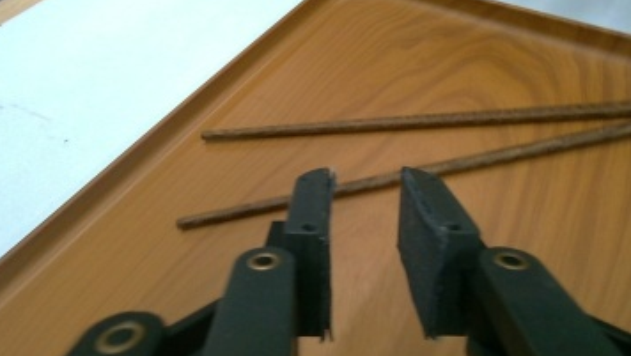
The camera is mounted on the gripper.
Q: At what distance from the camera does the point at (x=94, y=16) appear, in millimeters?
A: ~308 mm
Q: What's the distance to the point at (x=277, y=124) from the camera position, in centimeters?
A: ~21.1 cm
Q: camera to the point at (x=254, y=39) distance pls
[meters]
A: ~0.264 m
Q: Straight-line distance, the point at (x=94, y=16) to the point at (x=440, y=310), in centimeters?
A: ~34.3 cm
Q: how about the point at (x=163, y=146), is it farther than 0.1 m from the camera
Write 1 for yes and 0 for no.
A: 1
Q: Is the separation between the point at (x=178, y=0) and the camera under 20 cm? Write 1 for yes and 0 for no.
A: 0
